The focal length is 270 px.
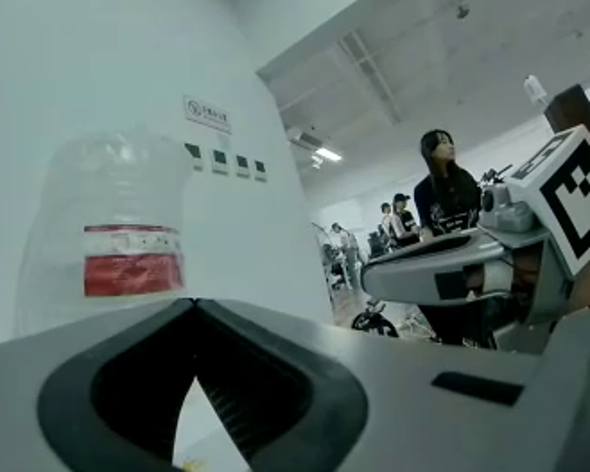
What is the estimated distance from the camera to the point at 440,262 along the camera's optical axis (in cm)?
17.9

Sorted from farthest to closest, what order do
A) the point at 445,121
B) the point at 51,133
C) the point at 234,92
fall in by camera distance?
the point at 445,121, the point at 234,92, the point at 51,133

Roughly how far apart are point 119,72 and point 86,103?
0.200 meters

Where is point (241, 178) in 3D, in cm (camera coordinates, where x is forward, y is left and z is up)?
(108.5, 21.5, 23.3)

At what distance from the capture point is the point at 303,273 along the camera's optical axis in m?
1.365

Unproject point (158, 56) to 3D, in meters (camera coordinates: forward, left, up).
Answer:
(0.795, 0.498, 0.691)

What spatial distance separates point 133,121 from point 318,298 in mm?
1180

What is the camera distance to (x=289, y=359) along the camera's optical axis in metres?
0.072

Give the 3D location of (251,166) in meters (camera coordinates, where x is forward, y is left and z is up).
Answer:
(1.186, 0.185, 0.312)

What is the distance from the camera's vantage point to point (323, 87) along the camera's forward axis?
402.7cm

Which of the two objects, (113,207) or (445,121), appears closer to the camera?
(113,207)

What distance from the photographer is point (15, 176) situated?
0.353 metres

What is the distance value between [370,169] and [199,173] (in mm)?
5707

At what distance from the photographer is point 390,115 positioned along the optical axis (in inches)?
217.76

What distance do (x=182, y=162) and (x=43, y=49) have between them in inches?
22.05

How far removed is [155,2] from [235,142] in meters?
0.809

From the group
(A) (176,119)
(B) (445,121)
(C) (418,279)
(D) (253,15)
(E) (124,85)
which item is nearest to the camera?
(C) (418,279)

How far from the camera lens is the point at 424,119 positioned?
17.604 feet

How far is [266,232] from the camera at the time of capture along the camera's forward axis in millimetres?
1153

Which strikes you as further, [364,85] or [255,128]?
[364,85]

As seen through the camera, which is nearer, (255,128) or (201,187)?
(201,187)

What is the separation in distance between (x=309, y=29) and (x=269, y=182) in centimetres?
98.1

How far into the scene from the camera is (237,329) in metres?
0.085
